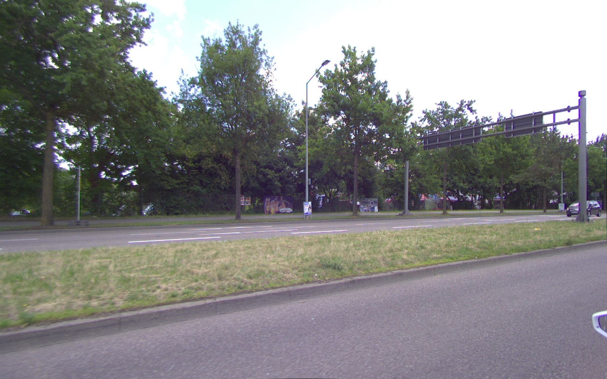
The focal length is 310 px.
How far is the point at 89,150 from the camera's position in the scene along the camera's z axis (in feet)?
72.7

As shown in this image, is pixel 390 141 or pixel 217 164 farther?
pixel 217 164

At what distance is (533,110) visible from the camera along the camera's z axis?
1857 centimetres

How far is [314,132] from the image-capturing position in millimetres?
30876

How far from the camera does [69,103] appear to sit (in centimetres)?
1516

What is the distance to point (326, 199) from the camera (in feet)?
114

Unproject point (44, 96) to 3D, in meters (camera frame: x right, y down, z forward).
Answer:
(-12.47, -4.39, 14.84)

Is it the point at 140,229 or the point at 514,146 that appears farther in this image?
the point at 514,146

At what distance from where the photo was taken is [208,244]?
23.4ft

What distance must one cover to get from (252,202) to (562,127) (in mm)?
40072

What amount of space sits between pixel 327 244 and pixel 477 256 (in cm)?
318

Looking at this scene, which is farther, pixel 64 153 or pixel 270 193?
pixel 270 193

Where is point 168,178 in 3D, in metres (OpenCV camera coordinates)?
(-10.25, -0.97, 23.18)

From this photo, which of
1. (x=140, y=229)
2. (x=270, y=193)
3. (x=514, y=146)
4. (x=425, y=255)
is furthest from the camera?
(x=514, y=146)

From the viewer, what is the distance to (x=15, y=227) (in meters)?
13.5

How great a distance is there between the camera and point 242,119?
1802 cm

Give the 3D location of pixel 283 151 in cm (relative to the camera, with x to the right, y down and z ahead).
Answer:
(-206, -367, 2921)

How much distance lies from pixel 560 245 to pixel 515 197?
6189cm

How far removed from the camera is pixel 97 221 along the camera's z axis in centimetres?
1678

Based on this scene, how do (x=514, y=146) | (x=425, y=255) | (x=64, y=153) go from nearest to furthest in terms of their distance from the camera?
(x=425, y=255) → (x=64, y=153) → (x=514, y=146)

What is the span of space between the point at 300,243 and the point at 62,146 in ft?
88.0

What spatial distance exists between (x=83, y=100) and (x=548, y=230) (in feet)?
67.6

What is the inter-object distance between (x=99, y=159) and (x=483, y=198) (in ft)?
188
